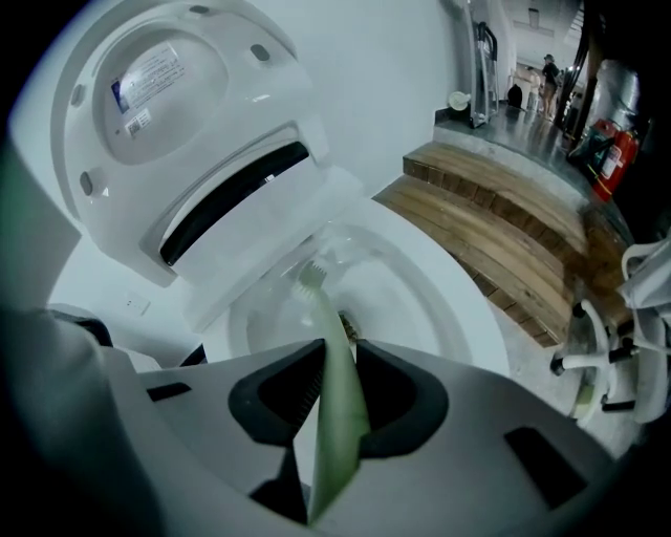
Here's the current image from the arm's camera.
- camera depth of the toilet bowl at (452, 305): 16.3 cm
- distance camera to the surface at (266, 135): 19.2 cm
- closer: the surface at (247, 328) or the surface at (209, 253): The surface at (209, 253)
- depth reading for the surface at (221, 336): 21.3 cm
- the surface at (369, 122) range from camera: 49.4 cm
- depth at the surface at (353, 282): 37.5 cm
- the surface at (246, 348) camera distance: 22.7 cm
